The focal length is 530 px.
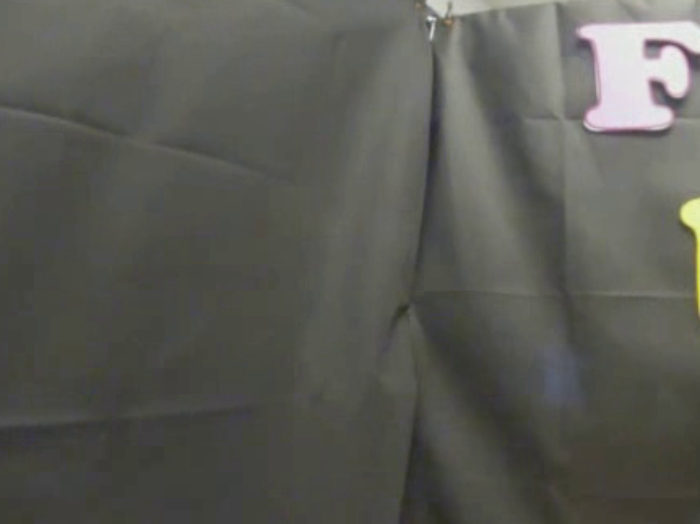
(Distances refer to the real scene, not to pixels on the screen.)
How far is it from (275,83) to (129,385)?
1.955ft

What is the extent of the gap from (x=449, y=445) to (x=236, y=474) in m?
0.442

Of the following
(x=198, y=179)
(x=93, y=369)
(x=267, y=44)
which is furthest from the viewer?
(x=267, y=44)

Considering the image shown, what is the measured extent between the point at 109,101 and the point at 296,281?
43.5 centimetres

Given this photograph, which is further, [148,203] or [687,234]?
[687,234]

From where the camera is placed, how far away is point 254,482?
2.298 feet

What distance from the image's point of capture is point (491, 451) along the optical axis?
2.942ft

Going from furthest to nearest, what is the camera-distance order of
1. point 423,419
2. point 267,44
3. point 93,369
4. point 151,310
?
point 423,419 → point 267,44 → point 151,310 → point 93,369

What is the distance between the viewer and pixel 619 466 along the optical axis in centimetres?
75.0

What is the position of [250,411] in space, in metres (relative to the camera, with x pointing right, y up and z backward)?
(-0.153, -0.243, -0.728)

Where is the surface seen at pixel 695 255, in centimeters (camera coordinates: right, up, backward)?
(58.9, 3.3, -75.1)

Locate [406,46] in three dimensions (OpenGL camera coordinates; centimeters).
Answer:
(11.2, 60.5, -116.8)

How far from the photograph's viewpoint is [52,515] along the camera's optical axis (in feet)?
1.570

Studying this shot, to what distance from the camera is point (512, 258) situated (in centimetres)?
95.0

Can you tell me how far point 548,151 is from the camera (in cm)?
97.2

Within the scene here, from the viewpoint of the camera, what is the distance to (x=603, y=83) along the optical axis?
941 mm

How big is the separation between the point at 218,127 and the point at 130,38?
8.64 inches

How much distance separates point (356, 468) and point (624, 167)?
812mm

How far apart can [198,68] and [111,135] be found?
7.90 inches

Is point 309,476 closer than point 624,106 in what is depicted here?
Yes

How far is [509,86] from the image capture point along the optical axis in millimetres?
1068

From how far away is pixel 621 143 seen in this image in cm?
89.0
